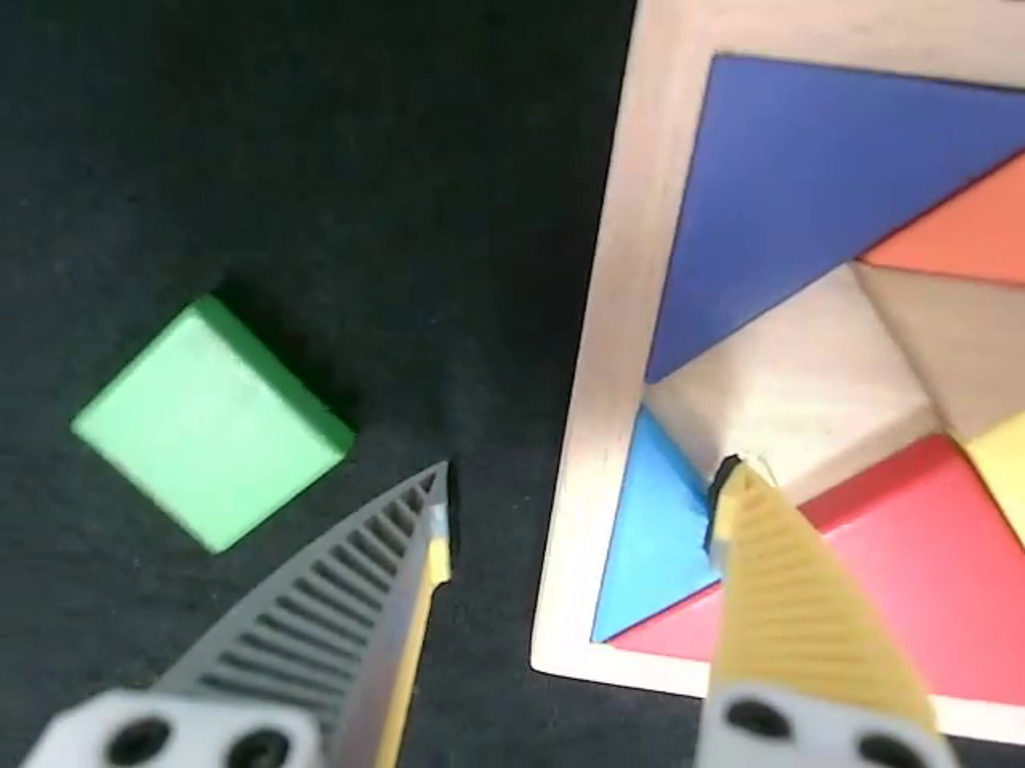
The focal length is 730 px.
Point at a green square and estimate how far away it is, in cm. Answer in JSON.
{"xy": [210, 423], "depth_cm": 12.5}
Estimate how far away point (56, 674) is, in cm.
16.9
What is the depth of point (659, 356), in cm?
11.7
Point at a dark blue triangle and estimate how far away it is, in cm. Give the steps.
Pixel: (817, 178)
Opposite edges: (722, 55), (849, 259)
Apparent span = √((849 - 722)² + (259 - 55)²) = 240 px
Real span ≈ 3.5 cm
Depth = focal length · real span / apparent span = 730 · 3.5 / 240 = 10.6 cm
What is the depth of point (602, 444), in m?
0.124
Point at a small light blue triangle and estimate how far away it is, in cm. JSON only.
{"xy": [657, 536], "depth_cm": 12.9}
